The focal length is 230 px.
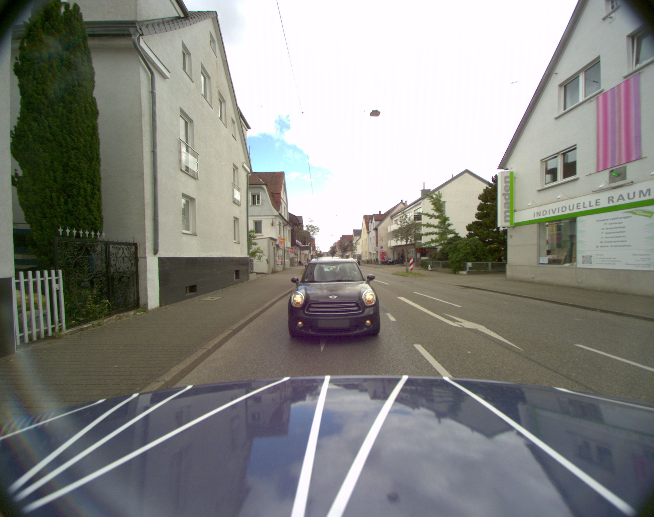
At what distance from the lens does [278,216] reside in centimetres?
2425

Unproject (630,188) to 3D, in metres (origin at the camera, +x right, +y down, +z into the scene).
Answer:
(10.71, -2.56, 8.13)

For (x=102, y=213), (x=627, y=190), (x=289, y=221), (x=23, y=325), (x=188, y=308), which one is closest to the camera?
(x=23, y=325)

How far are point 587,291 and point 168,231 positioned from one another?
1586cm

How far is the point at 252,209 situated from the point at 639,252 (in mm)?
24971

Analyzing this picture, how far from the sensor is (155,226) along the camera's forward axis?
21.4 ft

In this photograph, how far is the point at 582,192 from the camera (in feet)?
31.6

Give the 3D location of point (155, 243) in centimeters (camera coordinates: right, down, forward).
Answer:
(-495, -51, 659)

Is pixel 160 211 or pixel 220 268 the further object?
pixel 220 268

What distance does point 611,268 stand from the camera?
8.66 metres

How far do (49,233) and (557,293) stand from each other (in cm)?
1580

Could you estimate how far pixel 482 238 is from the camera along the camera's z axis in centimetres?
1797

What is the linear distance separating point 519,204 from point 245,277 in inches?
641

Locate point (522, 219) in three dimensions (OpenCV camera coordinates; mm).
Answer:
(10519, -2241, 12410)

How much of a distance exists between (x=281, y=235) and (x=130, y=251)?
20717mm

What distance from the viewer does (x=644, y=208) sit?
304 inches

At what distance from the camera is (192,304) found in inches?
315

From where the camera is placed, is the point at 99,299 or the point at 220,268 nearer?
the point at 99,299

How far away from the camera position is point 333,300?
4.07 meters

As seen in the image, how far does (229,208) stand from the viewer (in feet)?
39.2

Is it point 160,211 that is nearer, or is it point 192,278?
point 160,211

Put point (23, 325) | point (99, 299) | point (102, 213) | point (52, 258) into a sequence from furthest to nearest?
point (102, 213)
point (99, 299)
point (52, 258)
point (23, 325)

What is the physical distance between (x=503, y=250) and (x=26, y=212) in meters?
24.6
